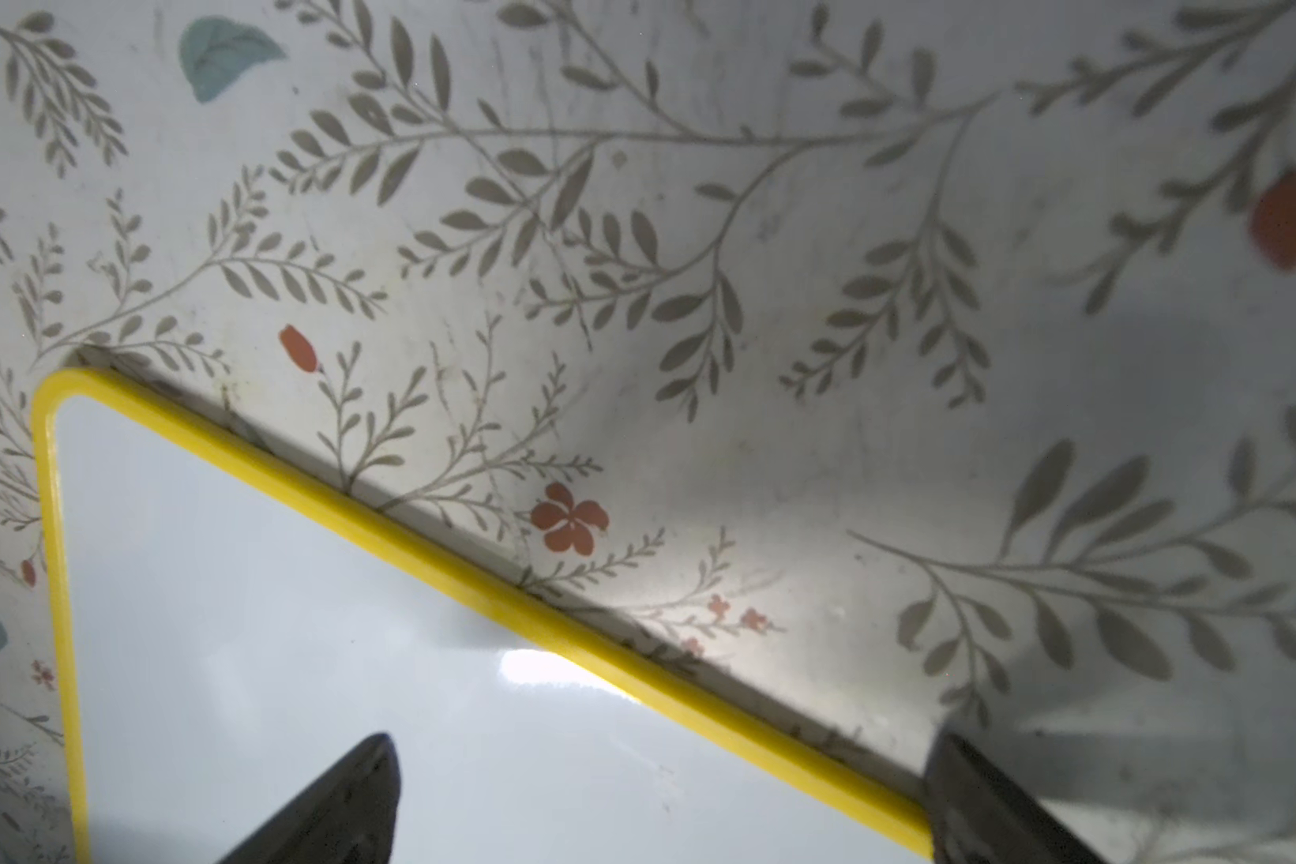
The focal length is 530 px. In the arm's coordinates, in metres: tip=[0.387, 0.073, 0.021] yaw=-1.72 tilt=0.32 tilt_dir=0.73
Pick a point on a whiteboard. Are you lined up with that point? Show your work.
Whiteboard: pixel (257, 643)
Going straight down, the gripper lands at: (685, 721)
Error right in the image ≈ -0.114 m
Error up in the image ≈ -0.004 m
Image right, in the arm's axes = (cos(yaw), sin(yaw)) = (cos(-1.72), sin(-1.72)) = (-0.149, -0.989)
Image up, in the arm's axes = (-sin(yaw), cos(yaw)) = (0.989, -0.149)
Move = error right · image right + error up · image up = -0.114 · (-0.149, -0.989) + (-0.004) · (0.989, -0.149) = (0.013, 0.113) m
Goal = tip + move = (0.387, 0.073) + (0.013, 0.113) = (0.400, 0.186) m
Length of the move = √(0.013² + 0.113²) = 0.114 m
Lined up (within 0.02 m)? 0.114 ≥ 0.02, so no
